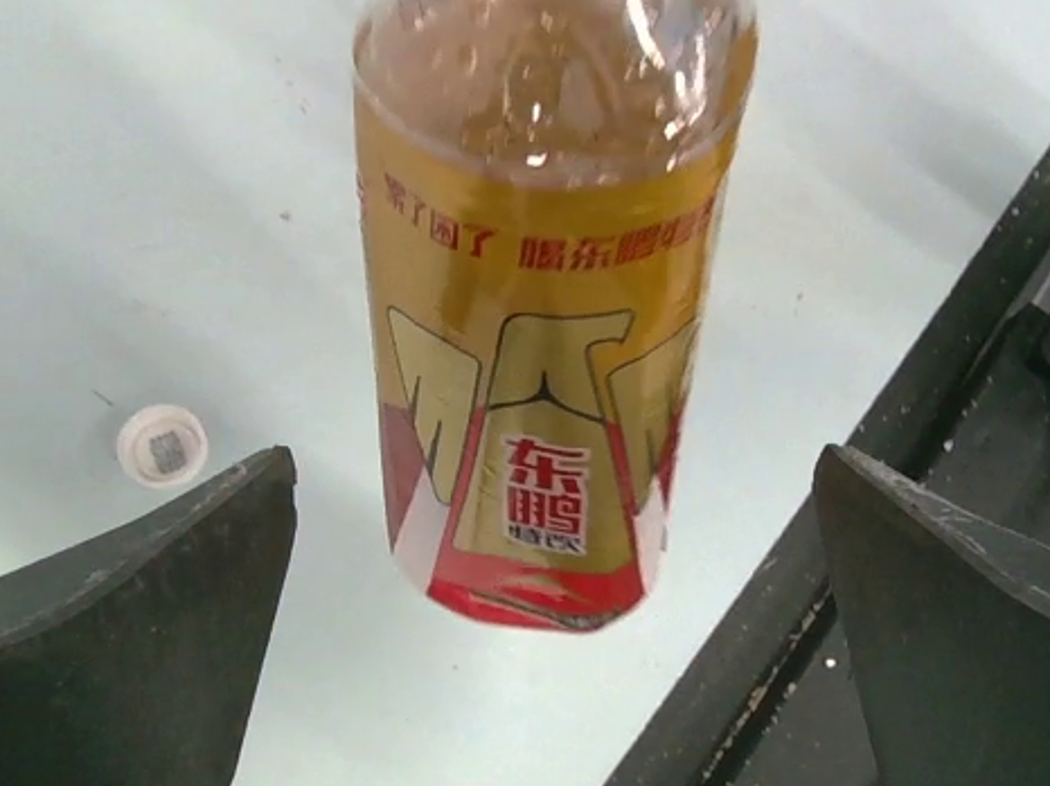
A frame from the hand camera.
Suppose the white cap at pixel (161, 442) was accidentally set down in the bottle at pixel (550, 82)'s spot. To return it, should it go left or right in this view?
left
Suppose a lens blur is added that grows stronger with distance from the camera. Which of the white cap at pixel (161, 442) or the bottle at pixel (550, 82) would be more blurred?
the white cap
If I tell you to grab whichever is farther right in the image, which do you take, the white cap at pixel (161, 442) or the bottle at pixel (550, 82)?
the bottle
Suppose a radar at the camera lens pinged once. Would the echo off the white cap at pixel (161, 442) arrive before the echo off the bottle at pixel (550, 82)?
no
